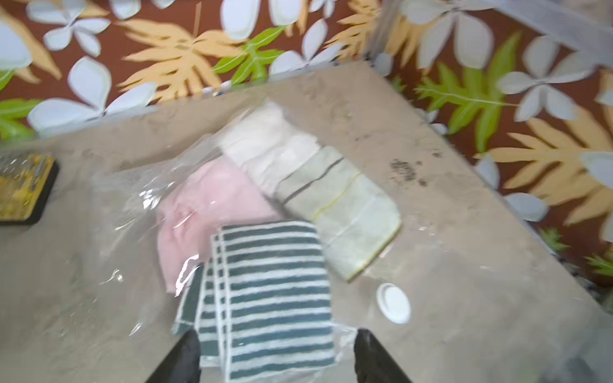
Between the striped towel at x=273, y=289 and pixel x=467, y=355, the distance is 31.8 centimetres.
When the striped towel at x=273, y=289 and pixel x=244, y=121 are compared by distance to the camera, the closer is the striped towel at x=273, y=289.
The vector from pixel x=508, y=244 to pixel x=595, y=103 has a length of 26.6 centimetres.
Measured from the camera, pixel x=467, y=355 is 44.3 centimetres away.
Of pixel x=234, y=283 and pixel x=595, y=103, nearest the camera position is pixel x=234, y=283.
